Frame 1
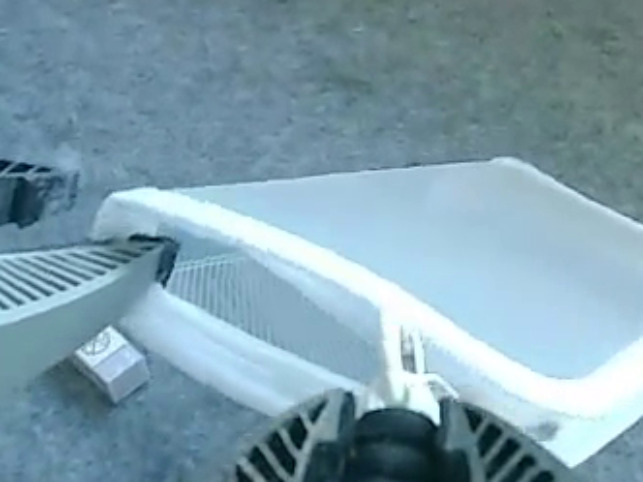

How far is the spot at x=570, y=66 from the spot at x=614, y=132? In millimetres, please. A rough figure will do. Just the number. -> 54
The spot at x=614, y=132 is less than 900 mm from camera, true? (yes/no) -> Yes.
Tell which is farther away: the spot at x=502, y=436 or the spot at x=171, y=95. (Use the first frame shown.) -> spot at x=171, y=95
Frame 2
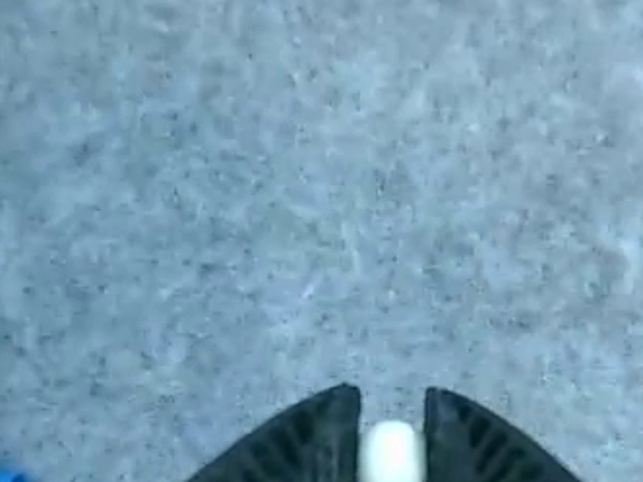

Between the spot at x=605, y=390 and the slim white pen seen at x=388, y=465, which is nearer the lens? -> slim white pen seen at x=388, y=465
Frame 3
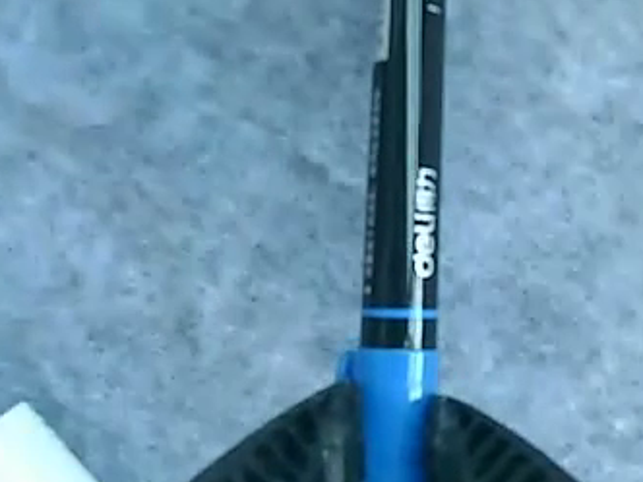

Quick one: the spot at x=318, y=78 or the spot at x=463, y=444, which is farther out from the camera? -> spot at x=318, y=78
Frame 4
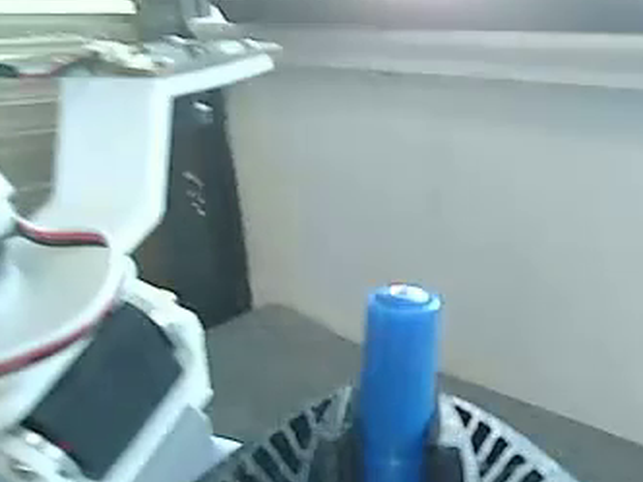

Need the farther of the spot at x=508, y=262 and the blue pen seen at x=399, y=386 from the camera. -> spot at x=508, y=262
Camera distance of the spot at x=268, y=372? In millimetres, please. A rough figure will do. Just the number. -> 726
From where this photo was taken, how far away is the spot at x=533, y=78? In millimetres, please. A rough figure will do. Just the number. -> 571
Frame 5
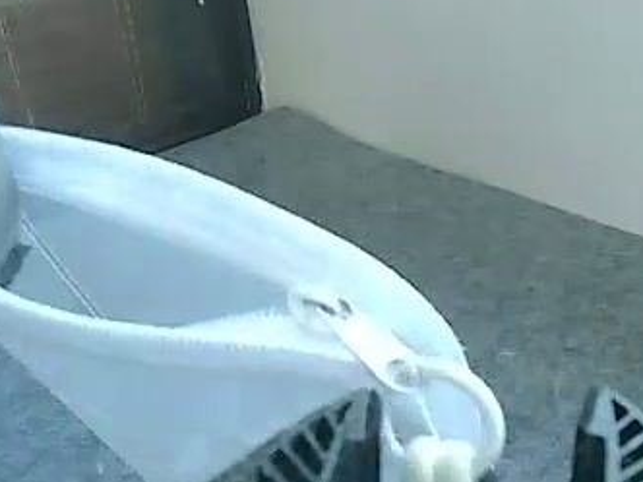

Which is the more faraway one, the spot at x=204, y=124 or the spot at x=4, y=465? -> spot at x=204, y=124
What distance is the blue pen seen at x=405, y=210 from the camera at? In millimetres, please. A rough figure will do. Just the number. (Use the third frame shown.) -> 124
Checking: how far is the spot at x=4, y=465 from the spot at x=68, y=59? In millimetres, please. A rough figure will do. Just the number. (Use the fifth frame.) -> 397
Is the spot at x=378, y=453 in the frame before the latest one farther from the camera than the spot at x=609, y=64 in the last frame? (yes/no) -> No.
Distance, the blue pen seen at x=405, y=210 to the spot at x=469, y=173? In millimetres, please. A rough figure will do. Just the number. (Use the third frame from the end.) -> 34
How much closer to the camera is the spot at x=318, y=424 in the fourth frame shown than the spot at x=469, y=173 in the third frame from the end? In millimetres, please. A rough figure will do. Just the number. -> 30
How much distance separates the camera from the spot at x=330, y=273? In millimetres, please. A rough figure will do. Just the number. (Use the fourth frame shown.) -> 789
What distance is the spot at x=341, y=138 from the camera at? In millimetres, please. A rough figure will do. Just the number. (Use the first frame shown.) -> 416
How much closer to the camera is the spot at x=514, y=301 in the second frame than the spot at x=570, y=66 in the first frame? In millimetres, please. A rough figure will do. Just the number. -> 281
